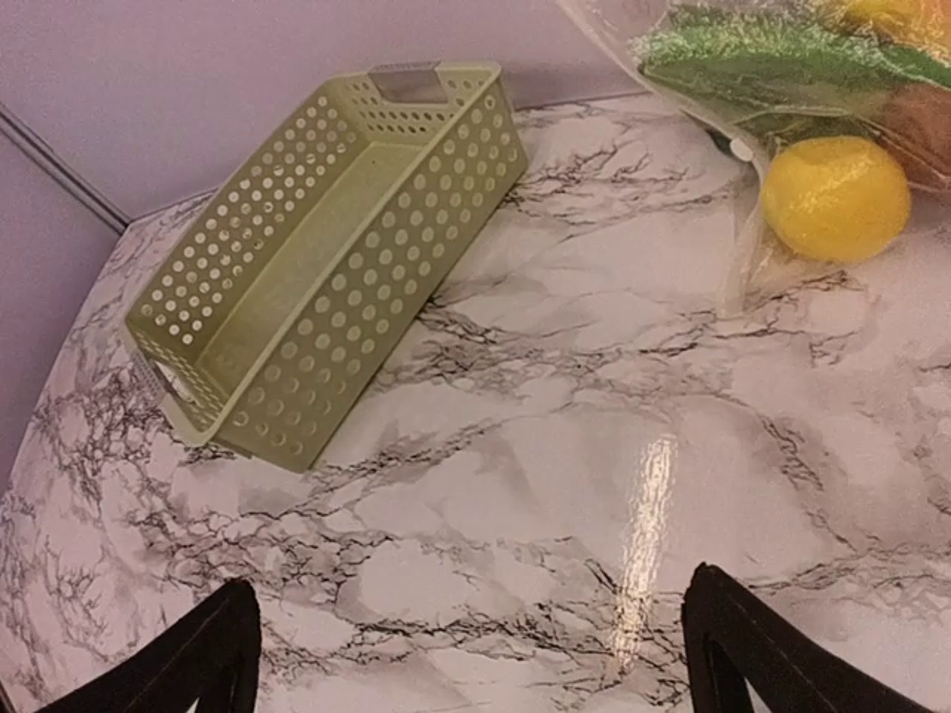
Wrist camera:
Looking at this image, is the yellow lemon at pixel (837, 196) placed to the right or the left of the basket at pixel (364, 230)?
right
up or down in the image to move the gripper away from the basket at pixel (364, 230)?
down
Should the gripper move up or down in the image if it needs to get away from the yellow lemon?
down
